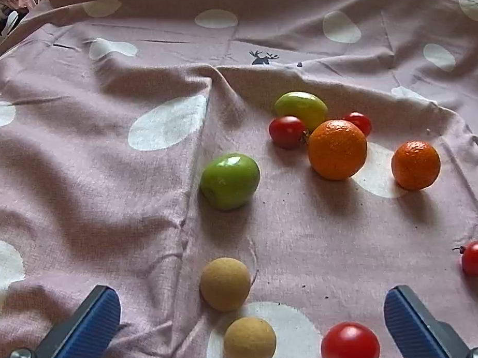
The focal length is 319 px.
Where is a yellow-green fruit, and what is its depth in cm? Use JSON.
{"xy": [301, 109], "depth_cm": 26.1}
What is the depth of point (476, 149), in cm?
26.4
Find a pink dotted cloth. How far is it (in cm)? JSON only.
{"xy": [74, 182], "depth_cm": 18.1}
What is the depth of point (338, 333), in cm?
14.1
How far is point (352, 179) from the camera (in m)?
0.251
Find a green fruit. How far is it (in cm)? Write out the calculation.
Location: (230, 182)
Edges: (216, 208), (242, 154)
Size in the image = √((242 − 216)² + (208 − 154)²) = 60 px
Real size ≈ 3.9 cm
Distance from the camera = focal length × real size ÷ size in the image = 319 × 3.9 ÷ 60 = 20.7 cm
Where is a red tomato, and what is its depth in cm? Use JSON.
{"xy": [350, 350], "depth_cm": 13.4}
